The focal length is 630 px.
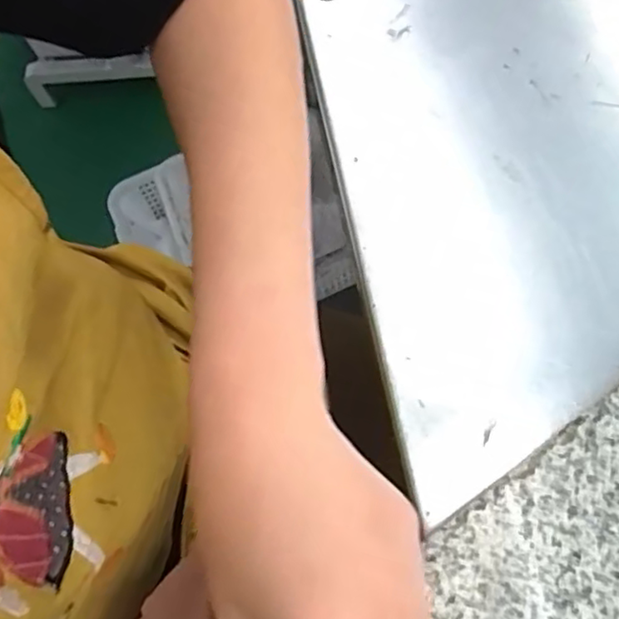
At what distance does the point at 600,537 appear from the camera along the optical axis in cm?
25.4

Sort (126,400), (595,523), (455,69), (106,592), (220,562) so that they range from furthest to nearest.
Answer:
(455,69)
(126,400)
(106,592)
(595,523)
(220,562)

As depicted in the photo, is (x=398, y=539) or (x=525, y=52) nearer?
(x=398, y=539)

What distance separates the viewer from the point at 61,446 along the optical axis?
0.28m

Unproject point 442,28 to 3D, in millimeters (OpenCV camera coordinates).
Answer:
(83, -176, 372)

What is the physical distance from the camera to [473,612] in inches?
9.90

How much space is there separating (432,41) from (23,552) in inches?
13.11

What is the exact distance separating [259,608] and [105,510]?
117 mm

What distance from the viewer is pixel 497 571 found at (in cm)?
25.5

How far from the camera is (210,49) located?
24.4cm

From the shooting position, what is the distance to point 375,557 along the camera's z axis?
0.669ft

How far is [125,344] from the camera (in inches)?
13.55

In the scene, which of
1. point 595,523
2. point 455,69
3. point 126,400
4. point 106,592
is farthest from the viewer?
point 455,69

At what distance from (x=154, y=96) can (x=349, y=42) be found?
34.97 inches

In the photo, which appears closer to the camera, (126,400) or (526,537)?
(526,537)

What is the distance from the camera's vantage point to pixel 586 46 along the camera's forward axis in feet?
1.15

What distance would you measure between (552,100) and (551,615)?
0.26 m

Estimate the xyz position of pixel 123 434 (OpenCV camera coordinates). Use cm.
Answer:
(-8.7, 5.8, 31.7)

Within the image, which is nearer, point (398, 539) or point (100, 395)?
point (398, 539)

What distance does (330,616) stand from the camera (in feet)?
0.62

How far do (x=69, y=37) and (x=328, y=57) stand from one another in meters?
0.16

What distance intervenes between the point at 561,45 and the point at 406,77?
95mm

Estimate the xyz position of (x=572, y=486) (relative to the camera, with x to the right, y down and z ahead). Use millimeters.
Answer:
(110, 72, 261)
